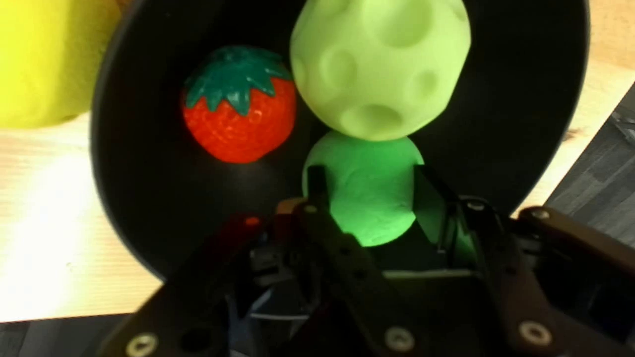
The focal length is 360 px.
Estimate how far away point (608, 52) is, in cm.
21.2
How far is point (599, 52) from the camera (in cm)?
21.0
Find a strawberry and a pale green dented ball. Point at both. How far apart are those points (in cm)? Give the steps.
Strawberry: pixel (243, 121), depth ~ 13.6 cm
Pale green dented ball: pixel (381, 70), depth ~ 11.4 cm
Gap in the image plane ~ 5.0 cm
Depth gap = 13.6 - 11.4 = 2.2 cm
Straight-line distance = sqrt(gap in the image plane**2 + depth gap**2) = sqrt(5.0**2 + 2.2**2) = 5.5 cm
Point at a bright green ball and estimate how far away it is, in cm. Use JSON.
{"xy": [372, 213], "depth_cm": 15.6}
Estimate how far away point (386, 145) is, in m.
0.15
